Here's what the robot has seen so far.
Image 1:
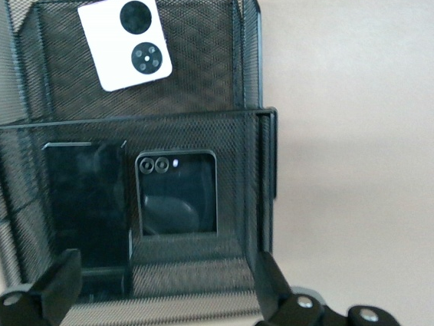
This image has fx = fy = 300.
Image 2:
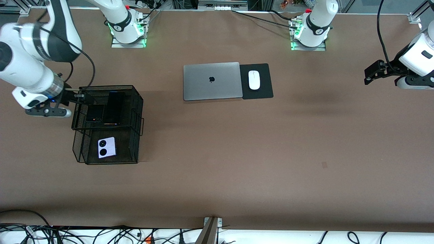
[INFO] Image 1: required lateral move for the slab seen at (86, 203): left
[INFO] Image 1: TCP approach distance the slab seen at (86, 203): 108 mm
